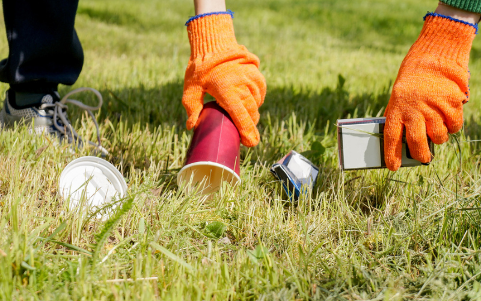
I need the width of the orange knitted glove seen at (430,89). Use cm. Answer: 9.1 centimeters
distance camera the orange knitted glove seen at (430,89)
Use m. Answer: 0.643 meters
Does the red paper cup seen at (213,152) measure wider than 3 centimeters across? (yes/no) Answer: yes
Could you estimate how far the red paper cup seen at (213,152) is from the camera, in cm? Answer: 71.1 centimeters
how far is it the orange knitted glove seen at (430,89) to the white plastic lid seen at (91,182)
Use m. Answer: 0.444 meters
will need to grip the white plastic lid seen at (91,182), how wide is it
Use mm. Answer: 88 millimeters
